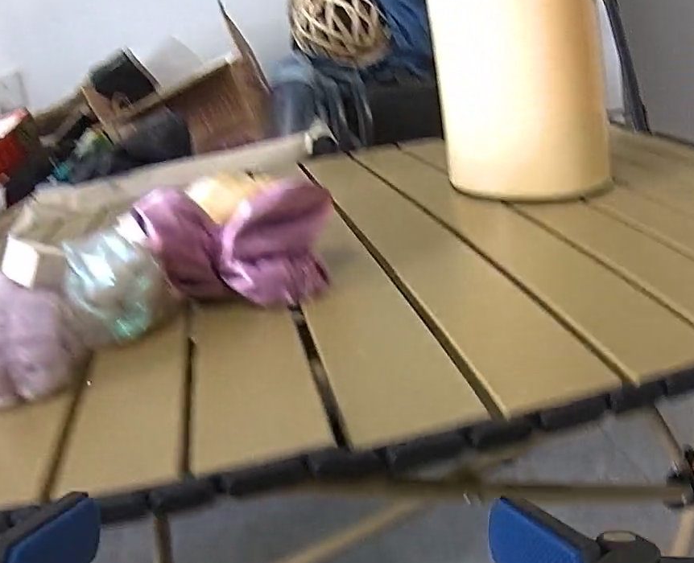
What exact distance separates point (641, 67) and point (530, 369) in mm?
2692

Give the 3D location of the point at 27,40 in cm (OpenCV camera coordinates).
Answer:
(-65.7, -53.6, 106.9)

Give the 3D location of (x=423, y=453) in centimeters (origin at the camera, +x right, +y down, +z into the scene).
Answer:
(2.9, 6.2, 21.1)

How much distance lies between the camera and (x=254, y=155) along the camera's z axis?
741mm

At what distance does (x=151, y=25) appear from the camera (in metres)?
1.123

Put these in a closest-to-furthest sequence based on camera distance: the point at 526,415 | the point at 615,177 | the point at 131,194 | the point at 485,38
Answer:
the point at 526,415
the point at 485,38
the point at 615,177
the point at 131,194

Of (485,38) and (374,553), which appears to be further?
(374,553)

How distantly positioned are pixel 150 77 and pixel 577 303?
0.976m

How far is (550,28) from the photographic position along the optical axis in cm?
40.2

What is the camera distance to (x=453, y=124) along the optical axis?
481 millimetres

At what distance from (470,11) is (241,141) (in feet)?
1.614

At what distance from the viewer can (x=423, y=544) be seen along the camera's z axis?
0.765 meters

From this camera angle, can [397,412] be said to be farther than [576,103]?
No

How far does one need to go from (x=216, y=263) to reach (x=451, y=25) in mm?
271

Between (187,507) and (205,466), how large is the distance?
0.67 inches

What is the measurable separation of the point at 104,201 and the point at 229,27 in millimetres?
359

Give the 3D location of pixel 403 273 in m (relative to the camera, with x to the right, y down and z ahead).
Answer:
(0.033, -0.005, 0.354)

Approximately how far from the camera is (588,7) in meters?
0.405

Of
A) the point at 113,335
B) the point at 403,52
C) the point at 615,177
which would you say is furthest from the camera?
the point at 403,52

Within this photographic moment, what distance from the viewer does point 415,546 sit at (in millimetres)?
764

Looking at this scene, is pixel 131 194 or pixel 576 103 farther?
pixel 131 194

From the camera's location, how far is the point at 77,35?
3.590ft

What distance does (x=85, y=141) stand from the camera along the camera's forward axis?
0.865m
